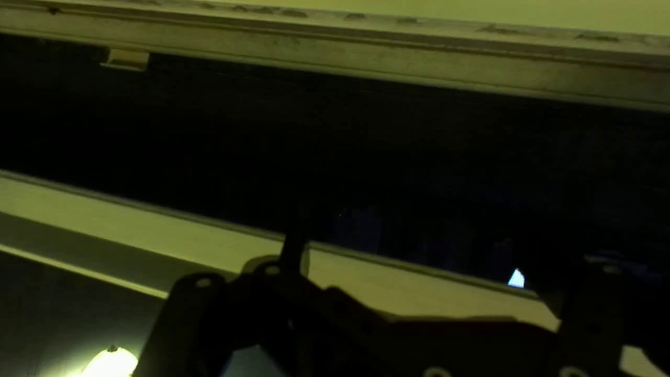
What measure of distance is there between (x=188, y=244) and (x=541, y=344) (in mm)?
148

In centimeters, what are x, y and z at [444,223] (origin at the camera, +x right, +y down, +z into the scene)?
(5.9, 1.8, 21.3)

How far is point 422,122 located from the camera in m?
0.21

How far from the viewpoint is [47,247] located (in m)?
0.19

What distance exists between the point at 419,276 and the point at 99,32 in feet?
0.85

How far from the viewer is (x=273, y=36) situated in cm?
22.6

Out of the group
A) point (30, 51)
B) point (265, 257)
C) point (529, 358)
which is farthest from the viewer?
point (30, 51)

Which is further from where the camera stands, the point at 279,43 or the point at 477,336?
the point at 279,43

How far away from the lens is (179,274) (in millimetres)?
176

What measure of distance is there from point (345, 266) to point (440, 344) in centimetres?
8.0

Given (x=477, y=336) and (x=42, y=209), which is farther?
(x=42, y=209)

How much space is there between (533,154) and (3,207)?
0.934 feet

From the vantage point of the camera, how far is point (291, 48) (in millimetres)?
226

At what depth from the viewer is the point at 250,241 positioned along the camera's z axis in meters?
0.17

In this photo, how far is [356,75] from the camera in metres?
0.22

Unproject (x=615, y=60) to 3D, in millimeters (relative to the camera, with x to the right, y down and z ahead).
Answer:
(127, -59, 175)

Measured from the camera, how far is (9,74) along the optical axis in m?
0.29
